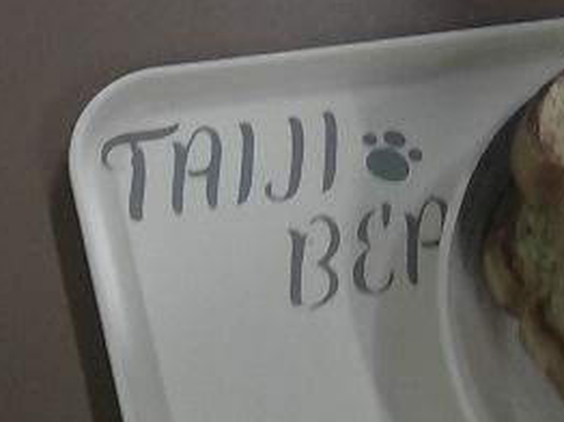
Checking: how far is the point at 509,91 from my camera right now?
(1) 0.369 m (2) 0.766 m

(1)

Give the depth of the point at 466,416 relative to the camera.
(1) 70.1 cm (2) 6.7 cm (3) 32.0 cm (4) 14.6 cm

(3)

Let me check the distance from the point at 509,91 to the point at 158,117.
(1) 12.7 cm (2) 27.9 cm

(1)

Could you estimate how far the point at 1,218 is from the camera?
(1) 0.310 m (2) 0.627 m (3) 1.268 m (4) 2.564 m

(1)

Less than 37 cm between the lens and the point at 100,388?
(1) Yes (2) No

(1)

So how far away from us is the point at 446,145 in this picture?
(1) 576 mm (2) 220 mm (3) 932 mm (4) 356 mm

(4)

